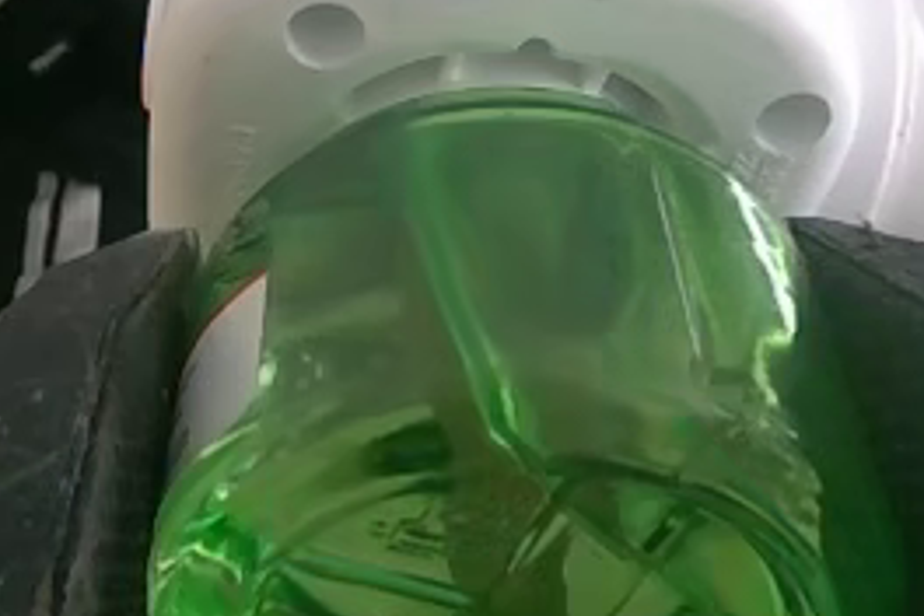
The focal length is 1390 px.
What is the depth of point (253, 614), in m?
0.077
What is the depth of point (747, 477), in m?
0.071
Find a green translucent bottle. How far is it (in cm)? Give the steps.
Location: (523, 533)
Endpoints: (180, 406), (882, 534)
Size in pixels = √((882 - 180)² + (534 - 406)²) = 714 px
Physical size ≈ 4.0 cm
Depth = focal length × physical size / size in pixels = 1390 × 4.0 / 714 = 7.8 cm
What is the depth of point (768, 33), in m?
0.092
